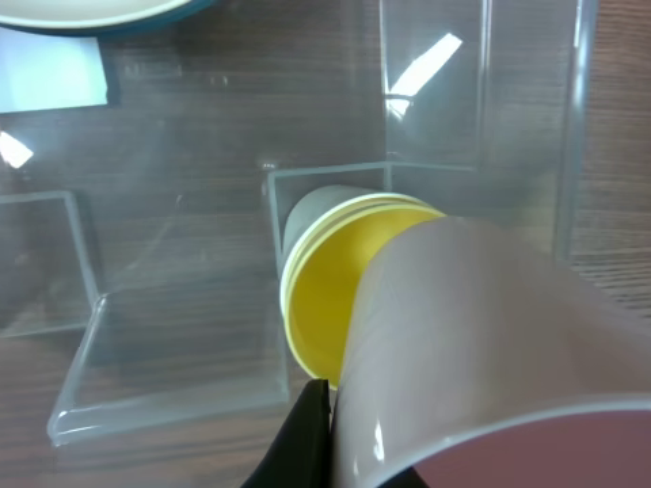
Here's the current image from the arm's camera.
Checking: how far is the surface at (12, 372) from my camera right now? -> 25.3 centimetres from the camera.
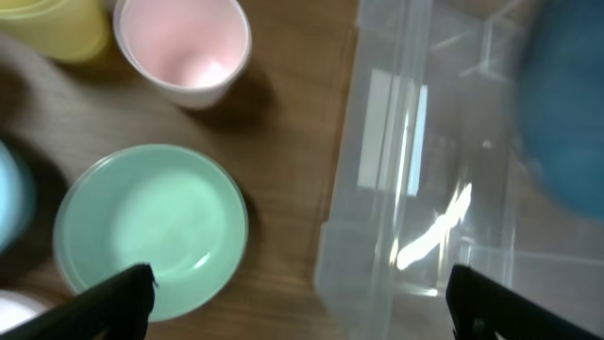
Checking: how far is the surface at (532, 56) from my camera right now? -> 36.9 centimetres from the camera.
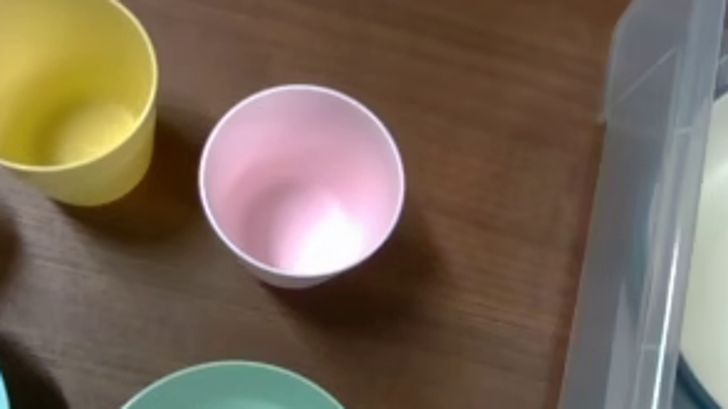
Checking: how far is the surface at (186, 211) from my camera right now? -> 38.5 centimetres from the camera.
